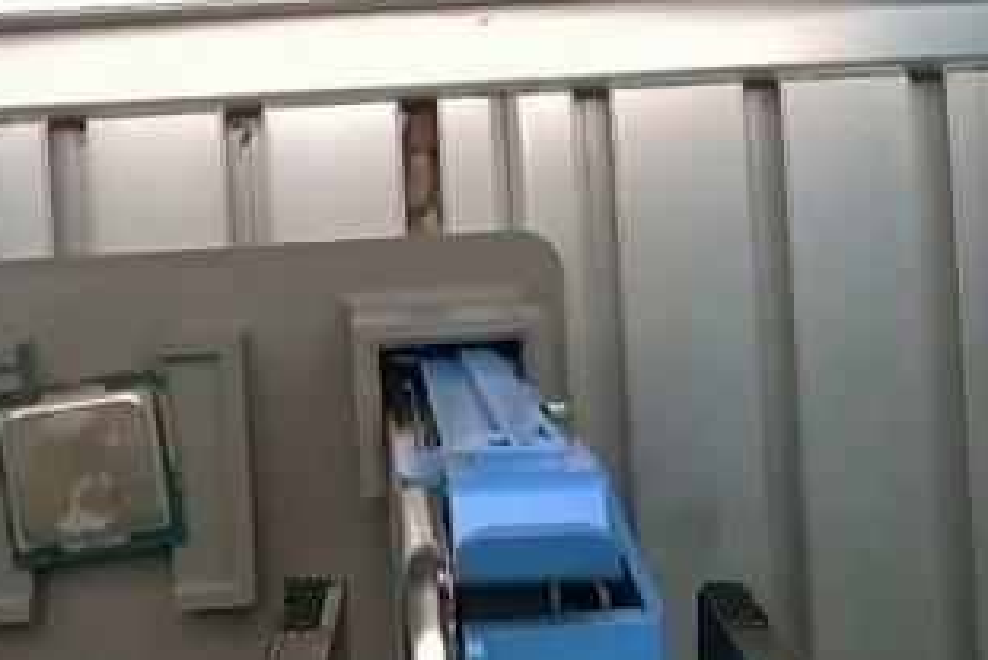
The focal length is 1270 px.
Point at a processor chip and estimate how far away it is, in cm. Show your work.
Position in the image: (87, 444)
Edge pixels: (75, 386), (99, 553)
Span in pixels = √((99 - 75)² + (553 - 386)²) = 169 px
Real span ≈ 3.6 cm
Depth = focal length · real span / span in pixels = 1270 · 3.6 / 169 = 27.1 cm
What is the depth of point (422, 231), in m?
0.287
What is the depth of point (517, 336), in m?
0.245
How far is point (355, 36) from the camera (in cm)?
28.9
